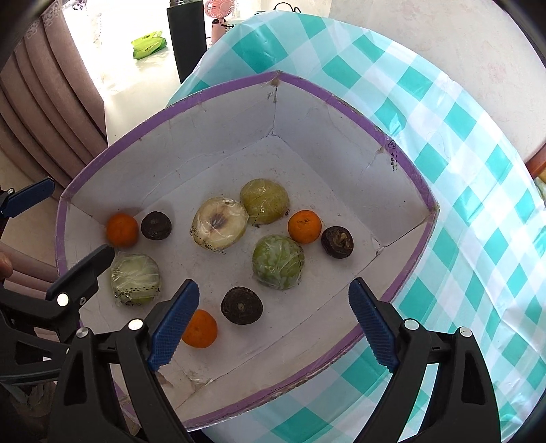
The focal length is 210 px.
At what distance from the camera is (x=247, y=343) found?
206mm

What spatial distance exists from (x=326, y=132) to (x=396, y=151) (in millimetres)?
93

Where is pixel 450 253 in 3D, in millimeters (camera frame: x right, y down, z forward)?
(294, 46, 259)

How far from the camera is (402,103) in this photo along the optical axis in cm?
28.8

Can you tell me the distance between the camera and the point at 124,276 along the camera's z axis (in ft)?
0.60

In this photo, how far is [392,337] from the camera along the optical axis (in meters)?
0.06

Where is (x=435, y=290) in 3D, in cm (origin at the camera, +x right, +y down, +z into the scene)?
(24.1, 9.6, 23.6)

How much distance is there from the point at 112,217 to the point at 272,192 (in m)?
0.21

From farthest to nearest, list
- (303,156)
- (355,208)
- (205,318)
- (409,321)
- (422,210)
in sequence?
(303,156) > (355,208) > (205,318) > (422,210) > (409,321)

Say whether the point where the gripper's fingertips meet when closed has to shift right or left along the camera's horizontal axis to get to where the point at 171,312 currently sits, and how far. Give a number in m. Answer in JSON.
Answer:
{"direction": "left", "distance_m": 0.047}

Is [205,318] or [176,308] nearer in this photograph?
[176,308]

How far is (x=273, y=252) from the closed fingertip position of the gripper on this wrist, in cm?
8.2

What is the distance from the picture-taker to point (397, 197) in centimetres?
19.5

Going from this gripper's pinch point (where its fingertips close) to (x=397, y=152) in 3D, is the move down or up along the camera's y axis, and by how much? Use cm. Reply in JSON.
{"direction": "up", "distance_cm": 10.9}

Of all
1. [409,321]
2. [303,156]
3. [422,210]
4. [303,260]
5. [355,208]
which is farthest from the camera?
[303,156]

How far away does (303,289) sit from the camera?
0.23 meters

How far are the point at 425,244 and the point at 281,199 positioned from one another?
166 mm

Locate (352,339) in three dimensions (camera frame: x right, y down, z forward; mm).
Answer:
(48, 69, 109)

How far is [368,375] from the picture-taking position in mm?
192

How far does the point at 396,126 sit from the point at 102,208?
0.46 m

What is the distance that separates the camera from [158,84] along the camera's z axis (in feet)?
1.18

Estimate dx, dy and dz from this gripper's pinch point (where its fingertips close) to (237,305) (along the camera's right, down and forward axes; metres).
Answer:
(-0.038, 0.042, 0.067)

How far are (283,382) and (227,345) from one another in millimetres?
123

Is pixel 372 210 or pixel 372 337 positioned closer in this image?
pixel 372 337

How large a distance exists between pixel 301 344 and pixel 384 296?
8.0 cm

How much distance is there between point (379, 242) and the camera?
250mm

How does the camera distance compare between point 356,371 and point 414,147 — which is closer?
point 356,371
